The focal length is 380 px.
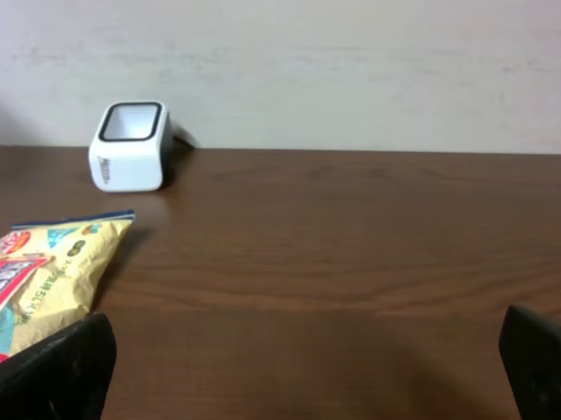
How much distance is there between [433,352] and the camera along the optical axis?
27.3 centimetres

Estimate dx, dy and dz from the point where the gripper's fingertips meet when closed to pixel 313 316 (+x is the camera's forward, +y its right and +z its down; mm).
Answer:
(214, 23, 53)

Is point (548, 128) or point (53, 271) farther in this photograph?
point (548, 128)

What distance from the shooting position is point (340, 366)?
26.8cm

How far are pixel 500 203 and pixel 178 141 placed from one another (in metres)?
0.467

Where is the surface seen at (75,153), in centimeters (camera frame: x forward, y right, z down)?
(60.0, -31.6, -8.8)

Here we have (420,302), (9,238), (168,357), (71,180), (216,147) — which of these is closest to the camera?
(168,357)

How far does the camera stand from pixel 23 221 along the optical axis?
0.443 metres

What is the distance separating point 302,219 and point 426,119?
27.2cm

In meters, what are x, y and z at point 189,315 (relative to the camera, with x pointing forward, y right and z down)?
(0.314, -0.074, 0.086)

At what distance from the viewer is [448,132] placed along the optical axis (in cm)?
56.1

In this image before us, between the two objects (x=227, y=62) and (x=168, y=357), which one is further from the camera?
(x=227, y=62)

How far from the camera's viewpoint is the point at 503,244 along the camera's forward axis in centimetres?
38.0

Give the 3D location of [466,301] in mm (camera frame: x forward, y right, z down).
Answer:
(314, 159, 78)

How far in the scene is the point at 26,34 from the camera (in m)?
0.536

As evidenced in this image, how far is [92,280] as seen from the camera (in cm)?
33.0

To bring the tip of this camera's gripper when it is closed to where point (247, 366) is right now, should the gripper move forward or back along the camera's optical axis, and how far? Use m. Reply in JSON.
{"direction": "forward", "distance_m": 0.176}

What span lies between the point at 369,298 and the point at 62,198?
395 mm

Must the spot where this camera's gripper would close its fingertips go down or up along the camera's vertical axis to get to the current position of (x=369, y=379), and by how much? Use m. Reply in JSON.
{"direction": "down", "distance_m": 0.083}

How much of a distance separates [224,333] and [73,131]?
473 millimetres

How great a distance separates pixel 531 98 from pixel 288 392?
531 millimetres

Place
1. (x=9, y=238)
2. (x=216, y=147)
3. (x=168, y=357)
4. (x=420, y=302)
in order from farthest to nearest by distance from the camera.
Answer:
1. (x=216, y=147)
2. (x=9, y=238)
3. (x=420, y=302)
4. (x=168, y=357)

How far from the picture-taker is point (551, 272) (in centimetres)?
34.2

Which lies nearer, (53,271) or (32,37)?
(53,271)

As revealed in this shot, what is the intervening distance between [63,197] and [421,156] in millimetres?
497

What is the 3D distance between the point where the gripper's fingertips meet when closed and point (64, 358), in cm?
5.1

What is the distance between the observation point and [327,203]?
458 millimetres
